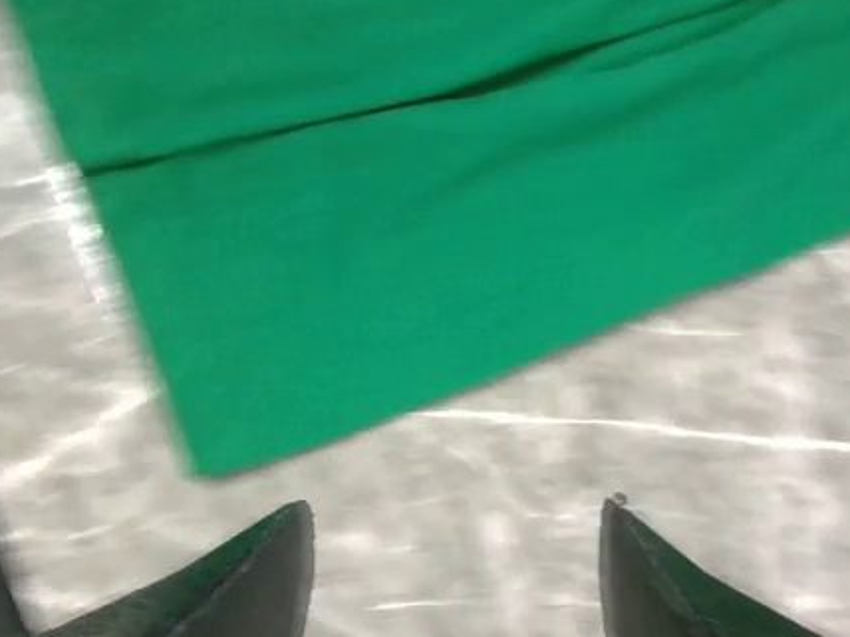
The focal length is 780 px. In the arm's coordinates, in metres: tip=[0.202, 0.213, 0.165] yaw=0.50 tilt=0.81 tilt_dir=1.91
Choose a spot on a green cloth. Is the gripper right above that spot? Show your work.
Green cloth: pixel (388, 177)
Spot straight below the gripper: (405, 445)
Offset right in the picture ≈ -0.007 m
Offset up in the picture ≈ 0.100 m
Picture right, in the arm's axes = (cos(yaw), sin(yaw)) = (cos(0.50), sin(0.50)) = (0.878, 0.479)
Picture up, in the arm's axes = (-sin(yaw), cos(yaw)) = (-0.479, 0.878)
Move = offset right · picture right + offset up · picture up = -0.007 · (0.878, 0.479) + 0.100 · (-0.479, 0.878) = (-0.054, 0.084) m
Goal = tip + move = (0.202, 0.213) + (-0.054, 0.084) = (0.148, 0.297) m
Length of the move = √((-0.054)² + 0.084²) = 0.100 m
Lined up (within 0.02 m)? 0.100 ≥ 0.02, so no
